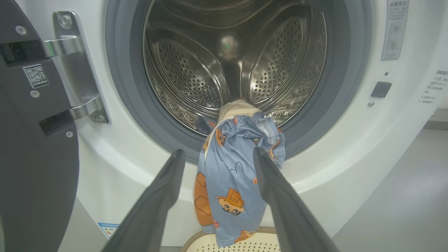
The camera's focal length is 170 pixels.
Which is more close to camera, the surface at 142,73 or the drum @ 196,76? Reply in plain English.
Comparing how far the surface at 142,73 and the drum @ 196,76 are from the camera, the nearer is the surface at 142,73.
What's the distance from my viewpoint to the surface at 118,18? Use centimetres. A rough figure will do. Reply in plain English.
The estimated depth of the surface at 118,18 from the camera is 18 cm.
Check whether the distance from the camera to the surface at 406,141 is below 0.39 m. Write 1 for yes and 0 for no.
1
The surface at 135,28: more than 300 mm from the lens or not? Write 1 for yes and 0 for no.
0
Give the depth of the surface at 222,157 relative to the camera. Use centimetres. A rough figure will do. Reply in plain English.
The range from the camera to the surface at 222,157 is 27 cm.
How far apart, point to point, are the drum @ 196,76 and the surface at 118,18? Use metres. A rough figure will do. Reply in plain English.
Going straight from the drum @ 196,76 to the surface at 118,18 covers 0.40 m.
